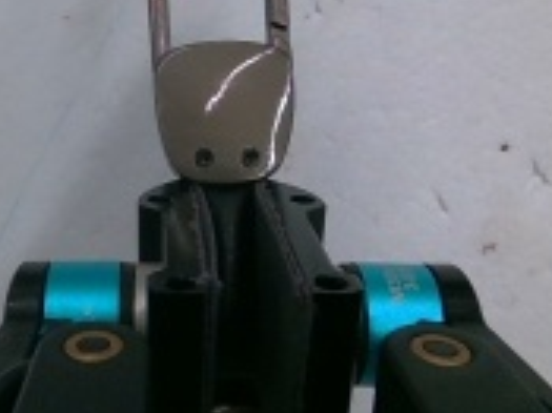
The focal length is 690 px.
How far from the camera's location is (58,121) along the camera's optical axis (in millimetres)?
133

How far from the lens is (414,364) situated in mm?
71

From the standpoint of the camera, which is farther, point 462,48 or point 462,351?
point 462,48

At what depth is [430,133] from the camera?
146 mm

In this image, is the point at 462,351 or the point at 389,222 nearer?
the point at 462,351

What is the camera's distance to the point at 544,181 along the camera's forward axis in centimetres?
15.0

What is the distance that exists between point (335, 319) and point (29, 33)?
0.093 metres

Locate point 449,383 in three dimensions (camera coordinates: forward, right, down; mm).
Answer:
(69, 16, 17)

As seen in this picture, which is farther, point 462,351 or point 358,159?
point 358,159

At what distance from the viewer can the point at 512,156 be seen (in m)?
0.148

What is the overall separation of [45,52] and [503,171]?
0.314 ft

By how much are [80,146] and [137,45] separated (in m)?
0.023

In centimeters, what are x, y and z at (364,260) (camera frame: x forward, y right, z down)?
(14.4, 1.7, 1.1)

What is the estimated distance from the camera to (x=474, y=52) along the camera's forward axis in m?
0.147

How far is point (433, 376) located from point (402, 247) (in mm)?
77

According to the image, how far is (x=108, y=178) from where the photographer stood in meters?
0.135

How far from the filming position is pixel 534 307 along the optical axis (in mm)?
150

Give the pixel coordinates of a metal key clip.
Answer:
(216, 48)
